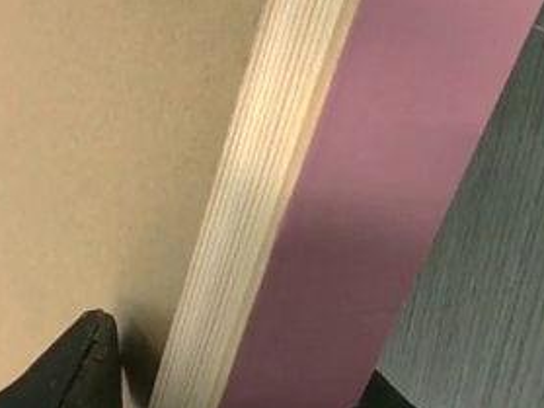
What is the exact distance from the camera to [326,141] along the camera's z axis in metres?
0.082

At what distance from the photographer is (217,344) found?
3.72 inches

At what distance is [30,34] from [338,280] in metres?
0.134

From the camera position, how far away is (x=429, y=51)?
0.264 ft

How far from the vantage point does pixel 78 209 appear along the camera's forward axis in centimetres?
16.5

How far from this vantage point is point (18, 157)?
0.203 meters

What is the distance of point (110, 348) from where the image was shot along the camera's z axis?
129mm

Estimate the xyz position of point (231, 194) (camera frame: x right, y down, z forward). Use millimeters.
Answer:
(-5, -1, 93)

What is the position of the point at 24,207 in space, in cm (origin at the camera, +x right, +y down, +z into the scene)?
(-5.9, 0.1, 19.7)

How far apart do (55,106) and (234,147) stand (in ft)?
0.325

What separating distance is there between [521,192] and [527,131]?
1.7cm

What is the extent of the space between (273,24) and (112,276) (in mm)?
75

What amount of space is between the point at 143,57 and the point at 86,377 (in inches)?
2.20

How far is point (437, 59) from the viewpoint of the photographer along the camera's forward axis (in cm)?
8.1

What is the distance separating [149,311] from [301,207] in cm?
5.6

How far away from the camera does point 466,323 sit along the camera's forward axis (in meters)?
0.250

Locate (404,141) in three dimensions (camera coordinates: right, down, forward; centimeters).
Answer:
(1.3, -0.6, 8.5)

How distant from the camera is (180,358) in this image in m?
0.102
